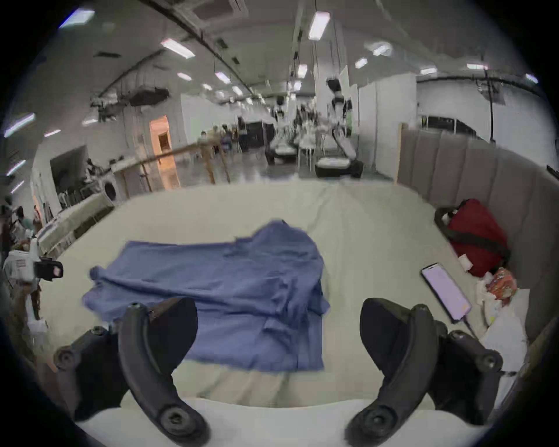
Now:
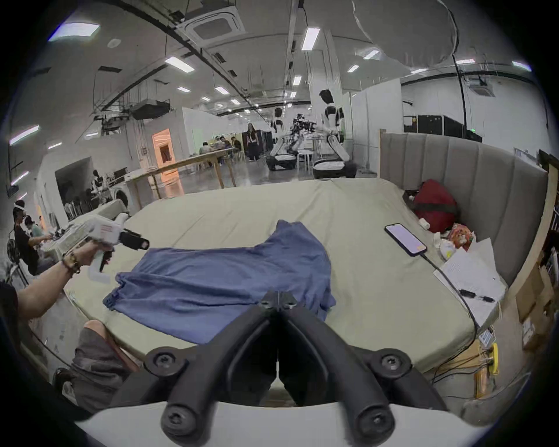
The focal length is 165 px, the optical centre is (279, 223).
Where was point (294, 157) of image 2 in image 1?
[295, 151]
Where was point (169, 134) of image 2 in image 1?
[166, 122]
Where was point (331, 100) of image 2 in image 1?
[339, 89]
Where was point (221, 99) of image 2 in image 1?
[222, 88]
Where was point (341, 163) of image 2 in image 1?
[347, 161]
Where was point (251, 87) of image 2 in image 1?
[255, 76]
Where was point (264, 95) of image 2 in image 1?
[267, 84]
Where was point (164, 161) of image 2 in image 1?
[162, 149]
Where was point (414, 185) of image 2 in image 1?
[446, 200]
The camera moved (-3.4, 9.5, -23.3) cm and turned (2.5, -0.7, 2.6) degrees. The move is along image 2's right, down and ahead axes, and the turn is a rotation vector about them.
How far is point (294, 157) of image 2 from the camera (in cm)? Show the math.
Same point in image 1: (295, 151)
Lens distortion: small
Without the rotation = (295, 151) rotated by (-2.5, 0.7, -2.6) degrees = (294, 159)
Shift in y = 159 - 157 = 2 px, too small to triangulate
Estimated depth ≈ 370.4 cm
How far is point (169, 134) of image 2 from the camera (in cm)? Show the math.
Same point in image 1: (166, 122)
Lens distortion: too large to triangulate
Estimated depth ≈ 549.6 cm
